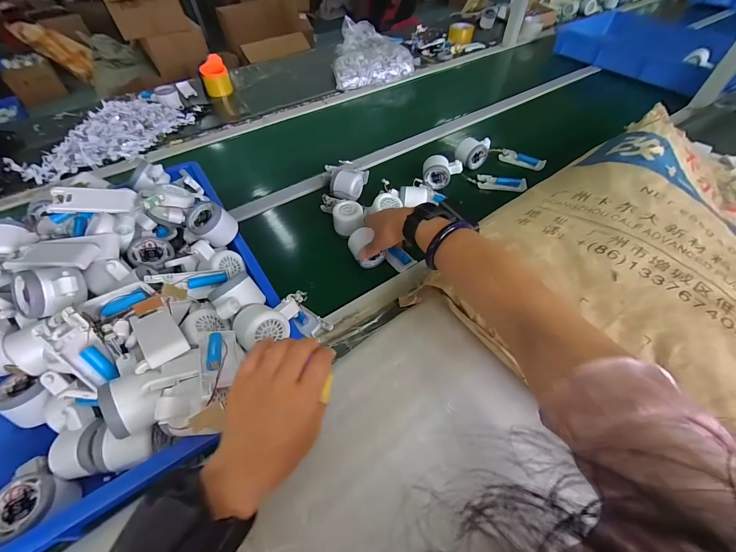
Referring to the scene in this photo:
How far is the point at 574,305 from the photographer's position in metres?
0.362

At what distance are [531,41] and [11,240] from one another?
65.74 inches

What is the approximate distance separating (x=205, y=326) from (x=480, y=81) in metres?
1.547

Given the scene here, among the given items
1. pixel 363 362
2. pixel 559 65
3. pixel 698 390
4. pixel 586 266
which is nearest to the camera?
pixel 698 390

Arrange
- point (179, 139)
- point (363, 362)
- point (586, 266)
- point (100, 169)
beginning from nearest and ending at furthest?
point (586, 266) < point (363, 362) < point (100, 169) < point (179, 139)

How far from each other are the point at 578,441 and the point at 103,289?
0.549 metres

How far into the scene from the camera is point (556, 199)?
1.611ft

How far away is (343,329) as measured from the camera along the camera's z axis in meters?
0.490

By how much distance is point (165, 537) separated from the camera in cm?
18.3

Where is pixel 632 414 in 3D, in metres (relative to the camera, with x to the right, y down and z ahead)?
(0.163, 0.085, 0.192)

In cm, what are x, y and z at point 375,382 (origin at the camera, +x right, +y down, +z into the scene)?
(1.0, 15.4, 45.0)

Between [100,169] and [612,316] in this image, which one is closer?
[612,316]

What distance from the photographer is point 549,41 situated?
3.926 feet

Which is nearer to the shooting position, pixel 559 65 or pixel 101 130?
pixel 101 130

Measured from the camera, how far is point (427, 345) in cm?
46.0

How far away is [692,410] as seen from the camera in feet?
0.618

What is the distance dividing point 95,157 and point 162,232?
460 millimetres

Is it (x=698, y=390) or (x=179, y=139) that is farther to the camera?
(x=179, y=139)

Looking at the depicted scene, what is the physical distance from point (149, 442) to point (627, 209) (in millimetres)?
658

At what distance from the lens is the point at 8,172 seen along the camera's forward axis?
75.1cm

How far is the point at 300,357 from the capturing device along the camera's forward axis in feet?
0.931

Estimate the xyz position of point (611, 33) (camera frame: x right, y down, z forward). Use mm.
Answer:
(972, -971, 1250)

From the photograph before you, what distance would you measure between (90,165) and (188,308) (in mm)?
638
